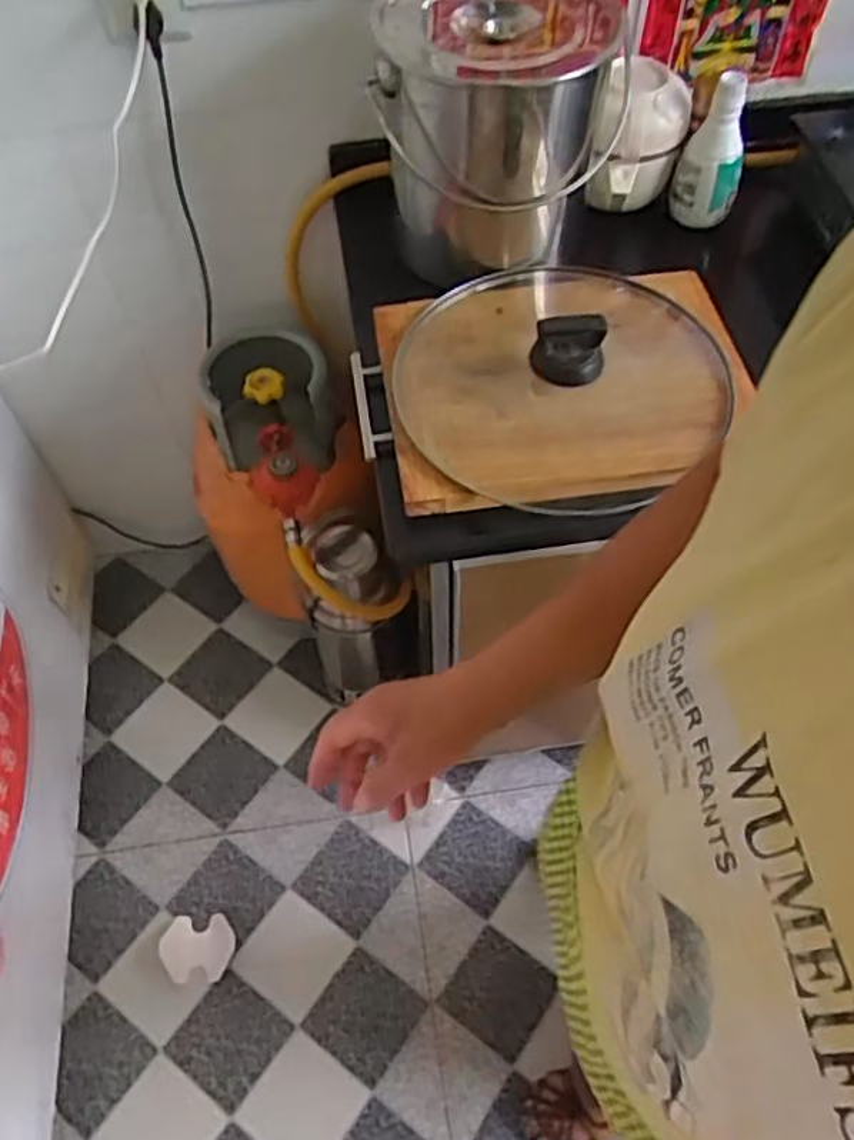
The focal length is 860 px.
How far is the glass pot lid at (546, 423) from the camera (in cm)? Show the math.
Edge pixels: (390, 392), (734, 392)
Real size: about 34.8 cm
Apparent size = 734 - 390 = 344 px
Distance = focal length * real size / apparent size = 860 * 34.8 / 344 = 87.0 cm
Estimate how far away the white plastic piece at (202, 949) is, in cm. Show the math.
Edge pixels: (157, 949), (236, 949)
Real size: about 12.0 cm
Apparent size = 236 - 157 = 79 px
Distance = focal length * real size / apparent size = 860 * 12.0 / 79 = 130.6 cm
